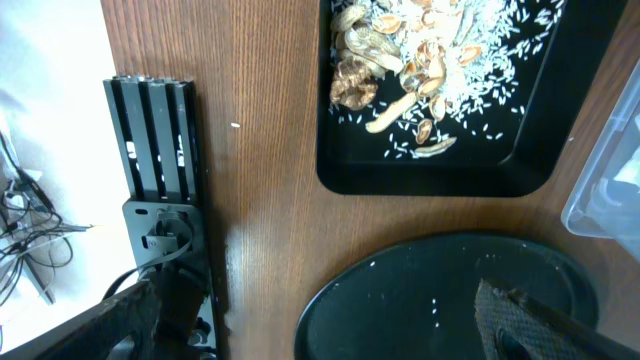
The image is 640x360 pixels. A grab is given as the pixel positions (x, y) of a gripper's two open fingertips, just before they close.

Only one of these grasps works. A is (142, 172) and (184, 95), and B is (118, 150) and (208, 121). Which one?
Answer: B

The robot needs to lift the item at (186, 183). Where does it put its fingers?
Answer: [[107, 115], [211, 126]]

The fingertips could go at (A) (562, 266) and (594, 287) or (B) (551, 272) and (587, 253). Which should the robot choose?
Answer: B

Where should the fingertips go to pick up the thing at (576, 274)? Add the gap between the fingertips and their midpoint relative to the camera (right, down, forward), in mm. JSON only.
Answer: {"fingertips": [[565, 282], [590, 270]], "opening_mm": 28, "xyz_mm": [286, 106, 357]}

